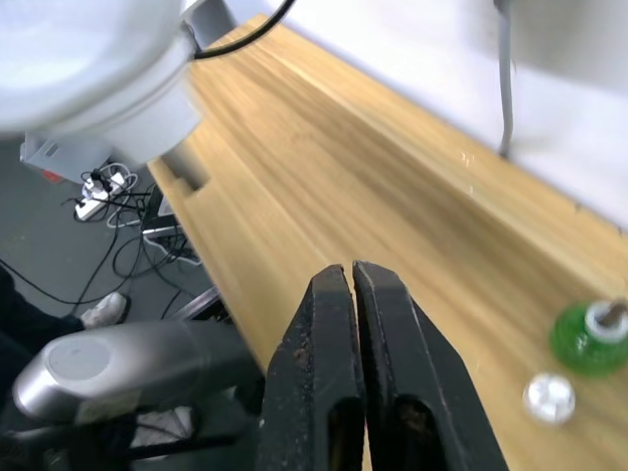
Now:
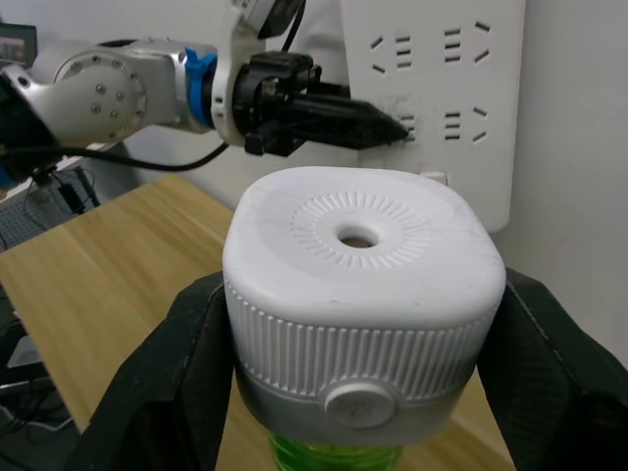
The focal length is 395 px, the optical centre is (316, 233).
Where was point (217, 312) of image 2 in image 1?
on the gripper
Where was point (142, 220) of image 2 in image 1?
[233, 63]
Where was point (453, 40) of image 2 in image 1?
out of view
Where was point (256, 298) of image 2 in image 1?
out of view
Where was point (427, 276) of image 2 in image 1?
out of view
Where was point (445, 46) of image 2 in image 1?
out of view
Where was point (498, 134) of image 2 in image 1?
out of view
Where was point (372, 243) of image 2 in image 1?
out of view
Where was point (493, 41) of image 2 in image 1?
out of view
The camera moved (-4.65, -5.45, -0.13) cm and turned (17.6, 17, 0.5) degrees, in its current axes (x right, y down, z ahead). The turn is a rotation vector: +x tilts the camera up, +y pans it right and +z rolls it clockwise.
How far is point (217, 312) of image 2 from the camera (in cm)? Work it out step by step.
In image 1: it moves with the camera, so can't triangulate
Depth by eye: about 7.8 cm
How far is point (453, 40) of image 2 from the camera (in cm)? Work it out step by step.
In image 1: out of view, so can't triangulate
Depth by eye: about 21.0 cm
